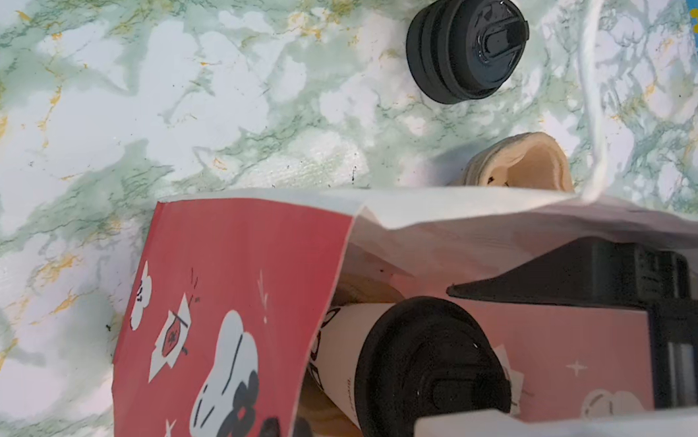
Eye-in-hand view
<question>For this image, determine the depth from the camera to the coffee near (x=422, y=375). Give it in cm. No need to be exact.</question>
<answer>I'd estimate 24 cm.</answer>
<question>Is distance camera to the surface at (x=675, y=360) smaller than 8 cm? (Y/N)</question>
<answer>N</answer>
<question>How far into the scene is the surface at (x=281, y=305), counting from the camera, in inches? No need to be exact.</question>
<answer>It's about 4 in away.</answer>
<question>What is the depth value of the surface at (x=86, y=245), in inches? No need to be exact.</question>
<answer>Approximately 11 in.</answer>
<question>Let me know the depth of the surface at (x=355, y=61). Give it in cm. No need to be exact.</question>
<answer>The depth is 38 cm.</answer>
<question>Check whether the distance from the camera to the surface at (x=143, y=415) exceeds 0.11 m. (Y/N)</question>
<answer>Y</answer>
